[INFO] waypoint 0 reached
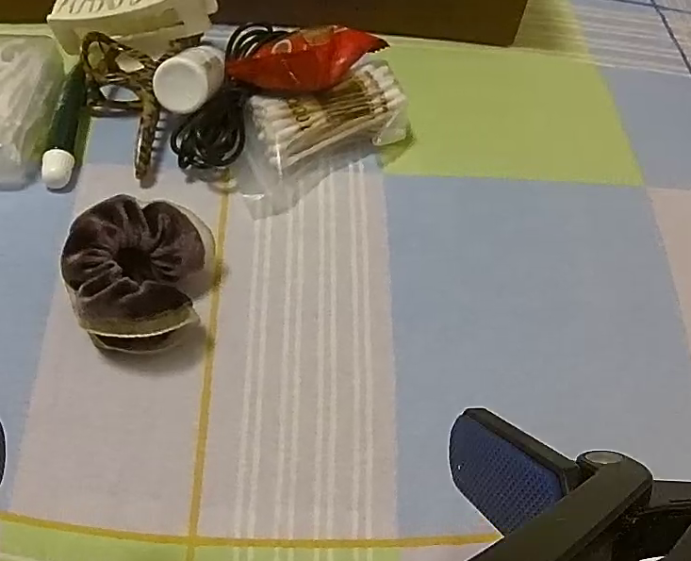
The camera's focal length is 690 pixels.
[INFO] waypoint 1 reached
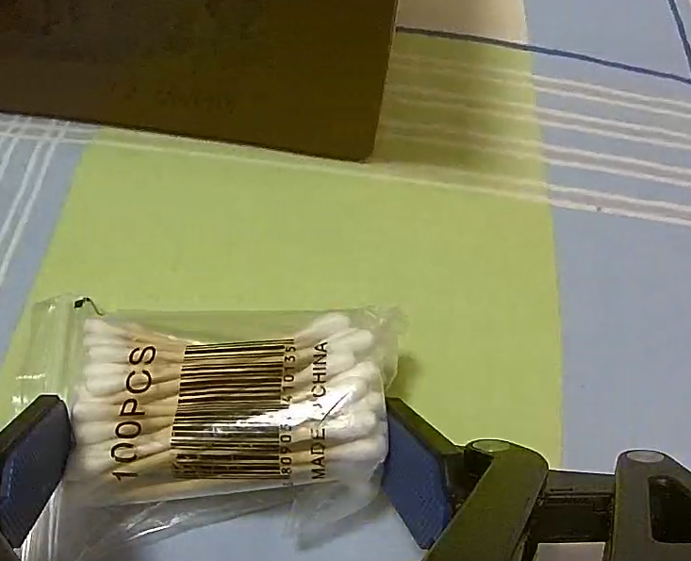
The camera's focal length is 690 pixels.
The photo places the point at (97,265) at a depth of 188 millimetres.
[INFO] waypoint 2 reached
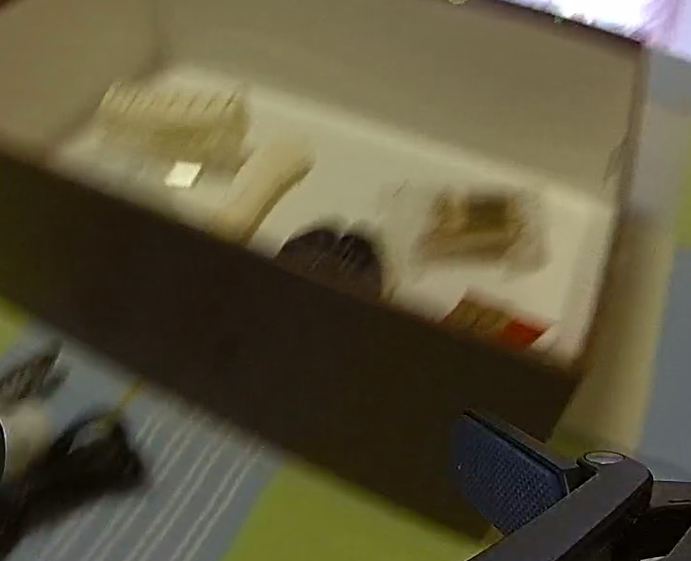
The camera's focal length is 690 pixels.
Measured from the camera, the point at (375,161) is 436 millimetres away.
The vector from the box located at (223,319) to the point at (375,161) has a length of 225 millimetres.
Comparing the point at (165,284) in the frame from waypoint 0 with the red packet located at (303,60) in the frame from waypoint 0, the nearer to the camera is the point at (165,284) in the frame from waypoint 0.
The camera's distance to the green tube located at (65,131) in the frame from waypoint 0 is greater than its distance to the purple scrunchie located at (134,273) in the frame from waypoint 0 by 53 millimetres.
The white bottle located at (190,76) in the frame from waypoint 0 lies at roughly 310 millimetres from the camera.
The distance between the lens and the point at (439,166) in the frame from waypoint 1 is 217 millimetres.
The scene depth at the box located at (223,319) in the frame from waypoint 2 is 237 millimetres.
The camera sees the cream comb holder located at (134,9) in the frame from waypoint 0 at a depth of 316 millimetres.
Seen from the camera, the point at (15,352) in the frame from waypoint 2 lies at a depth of 311 millimetres.
